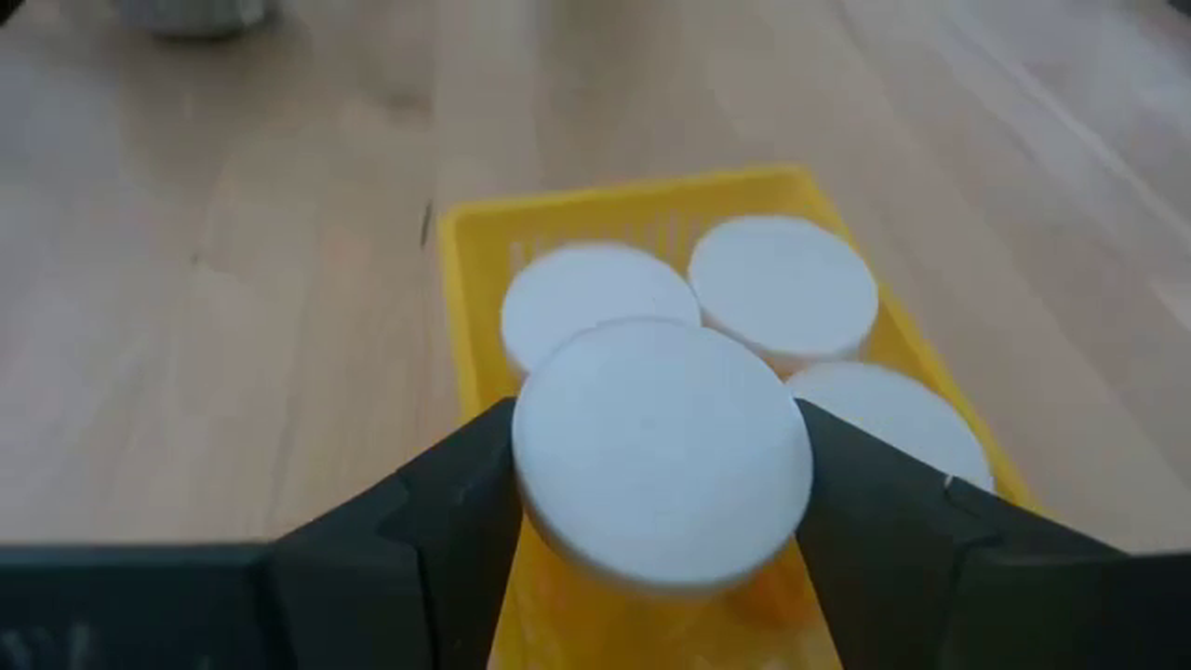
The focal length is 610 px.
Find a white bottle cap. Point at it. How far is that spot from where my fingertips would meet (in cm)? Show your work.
Where the fingertips would meet: at (651, 435), depth ≈ 10.9 cm
White bottle cap: at (592, 285), depth ≈ 14.0 cm
Forward = object depth - fingertip depth = 14.0 - 10.9 = 3.1 cm
Right of the fingertips ≈ -1.1 cm
Down from the fingertips ≈ -2.9 cm
Distance = √(forward² + right² + down²) = √(3.1² + (-1.1)² + (-2.9)²) = 4.4 cm
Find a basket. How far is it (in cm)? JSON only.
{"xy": [655, 214], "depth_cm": 18.3}
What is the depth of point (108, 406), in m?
0.188
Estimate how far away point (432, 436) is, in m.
0.188
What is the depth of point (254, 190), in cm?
25.1
